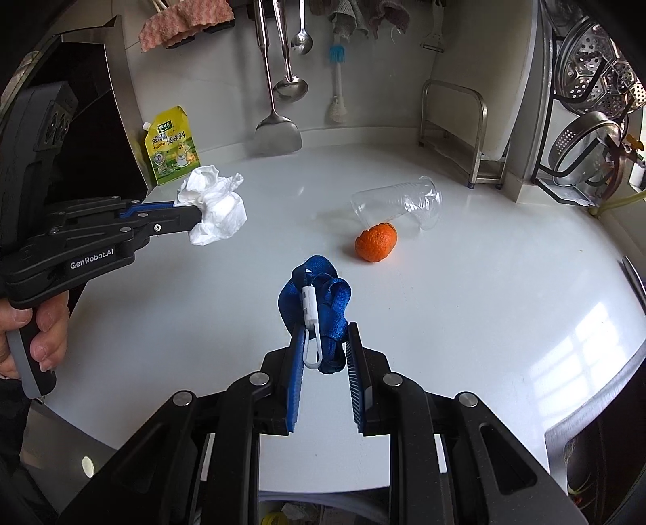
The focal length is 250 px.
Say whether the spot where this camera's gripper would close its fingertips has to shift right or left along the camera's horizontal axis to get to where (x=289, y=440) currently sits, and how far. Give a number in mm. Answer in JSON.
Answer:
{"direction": "left", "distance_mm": 26}

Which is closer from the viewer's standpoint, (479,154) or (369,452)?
(369,452)

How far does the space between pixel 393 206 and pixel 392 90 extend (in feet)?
1.25

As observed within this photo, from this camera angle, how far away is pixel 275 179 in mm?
411

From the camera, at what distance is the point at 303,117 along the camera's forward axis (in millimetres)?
467

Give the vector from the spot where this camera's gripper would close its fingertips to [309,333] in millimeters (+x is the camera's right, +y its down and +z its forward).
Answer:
(-8, -10, -18)

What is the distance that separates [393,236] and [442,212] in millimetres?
126

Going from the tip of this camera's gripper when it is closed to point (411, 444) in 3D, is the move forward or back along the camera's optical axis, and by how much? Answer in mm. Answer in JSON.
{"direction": "back", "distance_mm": 81}

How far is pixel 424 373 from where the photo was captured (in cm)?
17.2

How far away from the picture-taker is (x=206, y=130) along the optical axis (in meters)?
0.46

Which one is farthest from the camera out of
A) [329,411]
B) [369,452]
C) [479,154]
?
[479,154]

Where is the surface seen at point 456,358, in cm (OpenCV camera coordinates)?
(10.8, 6.8, 17.6)

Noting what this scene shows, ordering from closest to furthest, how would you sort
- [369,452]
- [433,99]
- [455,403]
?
[455,403] → [369,452] → [433,99]

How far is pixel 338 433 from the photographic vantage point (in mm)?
148

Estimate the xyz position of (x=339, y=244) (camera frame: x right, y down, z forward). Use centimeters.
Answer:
(1.6, -3.5, 27.8)

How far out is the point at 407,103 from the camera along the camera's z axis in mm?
437

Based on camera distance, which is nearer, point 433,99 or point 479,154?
point 479,154

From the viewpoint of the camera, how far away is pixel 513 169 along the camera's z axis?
1.030 feet

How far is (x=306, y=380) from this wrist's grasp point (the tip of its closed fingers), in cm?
6.7

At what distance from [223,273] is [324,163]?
300 mm

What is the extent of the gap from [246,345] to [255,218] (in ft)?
0.63

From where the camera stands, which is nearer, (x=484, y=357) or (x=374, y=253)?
(x=484, y=357)

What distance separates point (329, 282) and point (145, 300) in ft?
0.83

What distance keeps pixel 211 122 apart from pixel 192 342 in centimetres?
50.2

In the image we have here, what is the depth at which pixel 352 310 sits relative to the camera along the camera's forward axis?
0.715 feet

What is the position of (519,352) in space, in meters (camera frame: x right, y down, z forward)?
(0.178, 0.070, 0.167)

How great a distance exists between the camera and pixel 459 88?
0.29m
